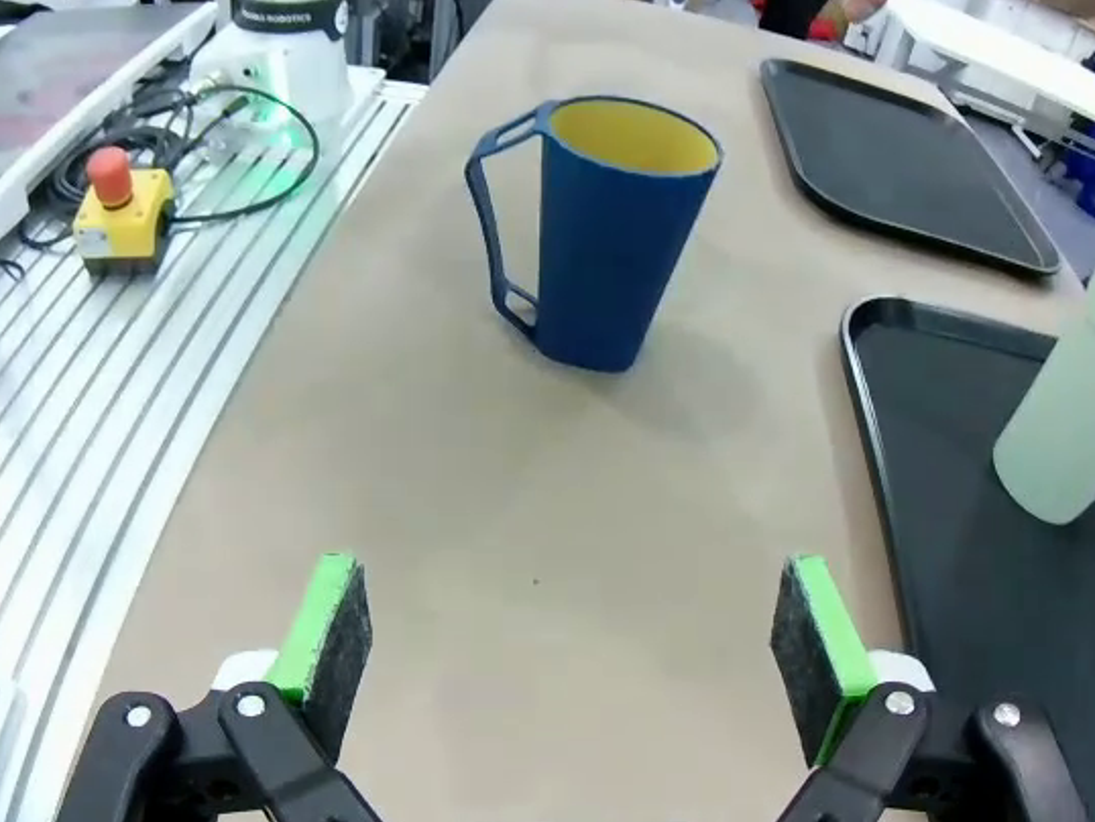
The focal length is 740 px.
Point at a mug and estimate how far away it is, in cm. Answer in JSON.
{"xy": [652, 178], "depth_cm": 28.0}
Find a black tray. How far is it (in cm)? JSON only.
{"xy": [1089, 615], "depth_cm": 29.4}
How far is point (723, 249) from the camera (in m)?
0.47
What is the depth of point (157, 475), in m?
0.44
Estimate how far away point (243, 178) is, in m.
0.69
